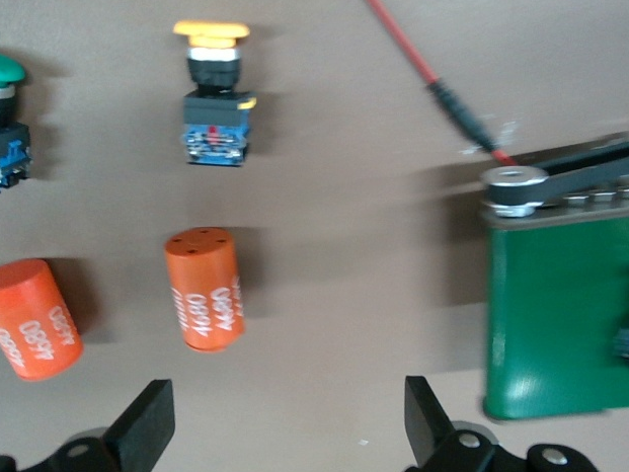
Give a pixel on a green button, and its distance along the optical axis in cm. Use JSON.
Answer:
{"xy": [2, 121], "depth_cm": 23.6}

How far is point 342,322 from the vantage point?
0.322m

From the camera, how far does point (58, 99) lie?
249 millimetres

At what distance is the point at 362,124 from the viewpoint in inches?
9.95

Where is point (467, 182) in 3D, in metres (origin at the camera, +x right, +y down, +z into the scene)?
(0.105, -0.037, 0.269)

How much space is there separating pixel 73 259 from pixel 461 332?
1.036 ft

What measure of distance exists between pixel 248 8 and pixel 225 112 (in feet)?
0.205

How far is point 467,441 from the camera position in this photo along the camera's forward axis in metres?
0.103

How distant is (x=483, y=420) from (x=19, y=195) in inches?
17.20

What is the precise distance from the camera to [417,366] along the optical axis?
34.2 cm

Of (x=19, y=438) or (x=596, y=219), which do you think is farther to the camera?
(x=19, y=438)

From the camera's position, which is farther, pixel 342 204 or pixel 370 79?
pixel 342 204

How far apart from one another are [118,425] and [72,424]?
13.56 inches

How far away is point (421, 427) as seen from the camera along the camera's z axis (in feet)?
0.405

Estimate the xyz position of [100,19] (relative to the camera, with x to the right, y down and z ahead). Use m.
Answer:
(-0.125, -0.127, 0.229)

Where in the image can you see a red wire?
(424, 67)

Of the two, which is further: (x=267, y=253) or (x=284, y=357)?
(x=284, y=357)

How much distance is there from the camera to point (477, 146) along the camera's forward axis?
0.842ft

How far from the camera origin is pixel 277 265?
0.986 feet
